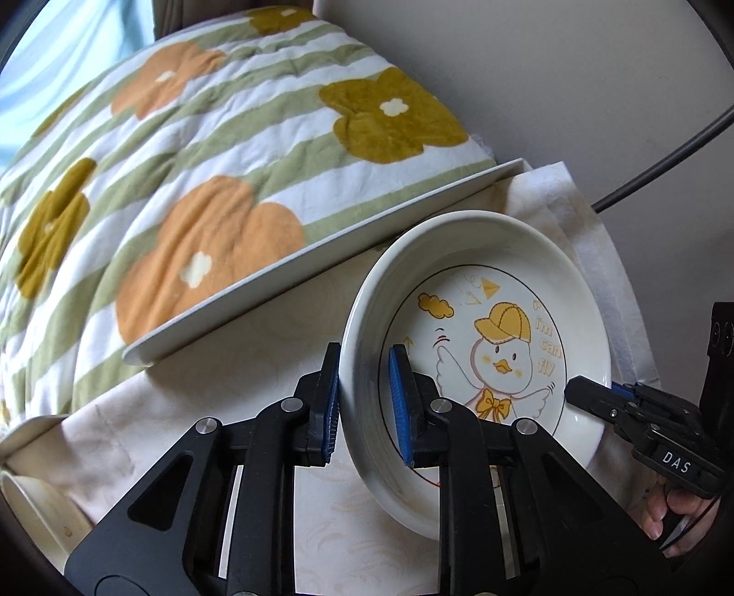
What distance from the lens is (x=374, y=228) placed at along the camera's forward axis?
0.434 ft

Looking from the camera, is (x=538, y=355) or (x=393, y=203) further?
(x=393, y=203)

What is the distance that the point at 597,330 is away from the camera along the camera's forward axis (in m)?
0.134

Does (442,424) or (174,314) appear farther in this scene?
(174,314)

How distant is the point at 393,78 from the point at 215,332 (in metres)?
0.548

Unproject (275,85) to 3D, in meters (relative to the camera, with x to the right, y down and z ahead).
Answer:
(-0.170, -0.362, 0.412)

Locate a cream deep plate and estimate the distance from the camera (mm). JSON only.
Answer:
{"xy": [496, 320], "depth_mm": 142}

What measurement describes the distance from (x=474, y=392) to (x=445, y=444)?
0.072 metres

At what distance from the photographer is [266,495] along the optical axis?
45mm

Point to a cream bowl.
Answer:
[32,518]

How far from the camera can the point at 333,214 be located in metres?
0.359

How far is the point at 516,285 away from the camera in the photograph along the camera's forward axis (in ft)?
0.489

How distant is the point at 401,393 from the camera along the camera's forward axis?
0.086 metres

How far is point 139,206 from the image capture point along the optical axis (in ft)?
0.984

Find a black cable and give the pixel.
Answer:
[660, 169]

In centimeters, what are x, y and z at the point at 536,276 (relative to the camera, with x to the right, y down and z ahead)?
(10.1, -0.3, 14.8)

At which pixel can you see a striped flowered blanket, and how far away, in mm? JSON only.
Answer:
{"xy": [192, 151], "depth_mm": 352}

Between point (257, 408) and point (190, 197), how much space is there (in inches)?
13.22

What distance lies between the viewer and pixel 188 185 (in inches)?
13.06

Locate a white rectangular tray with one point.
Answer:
(293, 270)

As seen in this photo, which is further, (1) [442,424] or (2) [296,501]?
(2) [296,501]

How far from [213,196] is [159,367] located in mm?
298
